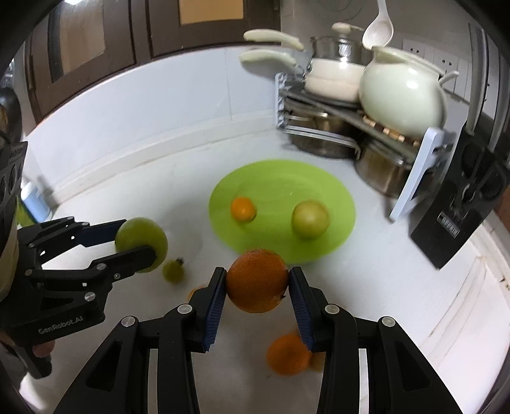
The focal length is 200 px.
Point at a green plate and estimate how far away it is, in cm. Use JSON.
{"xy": [275, 184], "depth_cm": 33.8}
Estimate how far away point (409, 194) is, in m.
0.212
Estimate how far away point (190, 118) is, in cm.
42.5
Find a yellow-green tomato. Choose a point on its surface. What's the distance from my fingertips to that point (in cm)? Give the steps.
Where the fingertips would meet: at (259, 273), depth ≈ 12.9 cm
Yellow-green tomato: at (310, 216), depth ≈ 22.9 cm
Ahead = object depth - fingertip depth = 22.9 - 12.9 = 10.0 cm
Right of the fingertips ≈ 6.2 cm
Down from the fingertips ≈ -4.0 cm
Straight-line distance = sqrt(ahead^2 + right^2 + down^2) = sqrt(10.0^2 + 6.2^2 + (-4.0)^2) = 12.4 cm
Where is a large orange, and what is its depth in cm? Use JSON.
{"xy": [257, 278], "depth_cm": 10.3}
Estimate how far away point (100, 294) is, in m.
0.082
